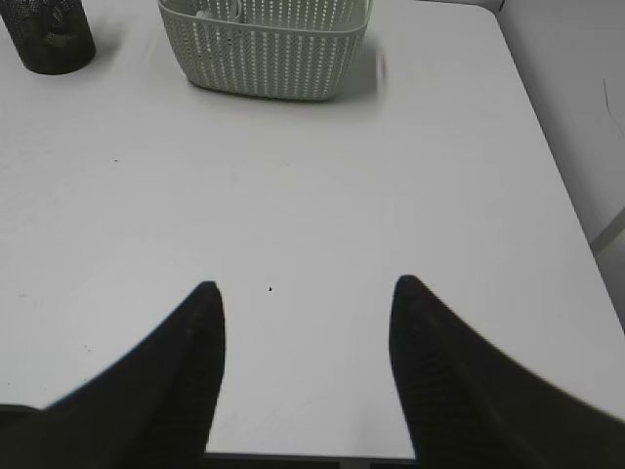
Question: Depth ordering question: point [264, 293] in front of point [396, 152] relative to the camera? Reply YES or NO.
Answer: YES

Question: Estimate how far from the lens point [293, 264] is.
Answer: It's about 388 mm away.

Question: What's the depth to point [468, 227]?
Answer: Depth: 424 mm.

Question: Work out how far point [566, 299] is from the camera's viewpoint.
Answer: 387 mm from the camera.

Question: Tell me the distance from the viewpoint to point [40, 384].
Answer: Around 321 mm.

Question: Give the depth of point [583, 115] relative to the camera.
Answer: About 509 mm.

